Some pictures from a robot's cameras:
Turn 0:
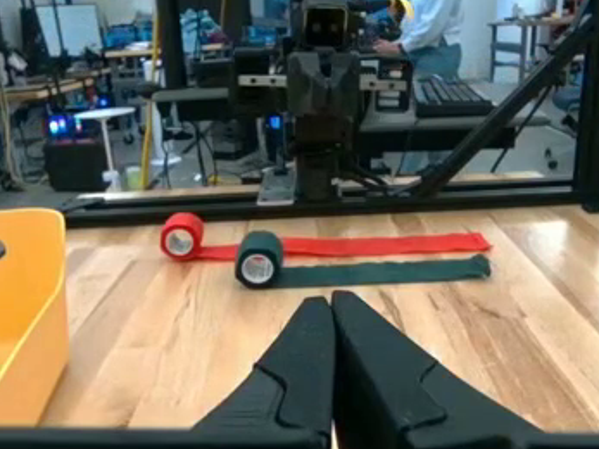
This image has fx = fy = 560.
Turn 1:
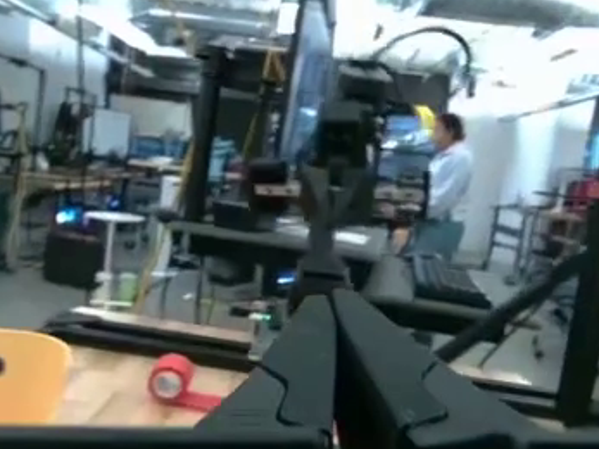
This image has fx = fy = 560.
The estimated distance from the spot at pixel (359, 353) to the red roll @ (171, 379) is 606 mm.
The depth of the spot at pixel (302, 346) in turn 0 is 79 mm.
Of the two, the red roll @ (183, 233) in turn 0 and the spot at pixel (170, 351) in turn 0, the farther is the red roll @ (183, 233) in turn 0.
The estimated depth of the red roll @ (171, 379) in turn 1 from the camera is 641 mm.
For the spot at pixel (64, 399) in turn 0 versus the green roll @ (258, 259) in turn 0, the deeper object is the green roll @ (258, 259) in turn 0.
